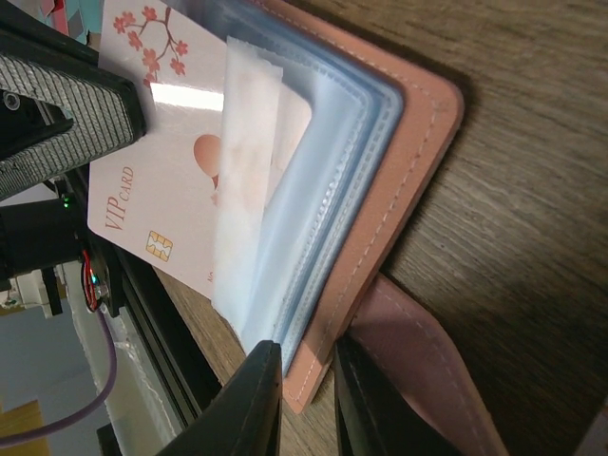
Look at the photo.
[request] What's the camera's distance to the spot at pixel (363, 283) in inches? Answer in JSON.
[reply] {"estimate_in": 3.2}
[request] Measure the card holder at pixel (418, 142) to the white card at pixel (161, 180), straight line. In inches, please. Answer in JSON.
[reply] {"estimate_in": 3.0}
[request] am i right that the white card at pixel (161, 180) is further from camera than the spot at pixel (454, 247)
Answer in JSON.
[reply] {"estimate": true}
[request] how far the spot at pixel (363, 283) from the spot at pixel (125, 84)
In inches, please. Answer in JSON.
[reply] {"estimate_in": 2.9}
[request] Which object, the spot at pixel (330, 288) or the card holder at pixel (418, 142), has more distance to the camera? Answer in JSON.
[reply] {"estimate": "spot at pixel (330, 288)"}
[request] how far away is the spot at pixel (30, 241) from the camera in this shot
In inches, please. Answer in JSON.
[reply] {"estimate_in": 12.5}
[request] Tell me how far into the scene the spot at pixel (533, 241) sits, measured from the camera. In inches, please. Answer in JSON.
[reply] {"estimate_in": 2.2}
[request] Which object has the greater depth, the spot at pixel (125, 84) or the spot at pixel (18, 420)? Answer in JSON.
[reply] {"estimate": "spot at pixel (18, 420)"}
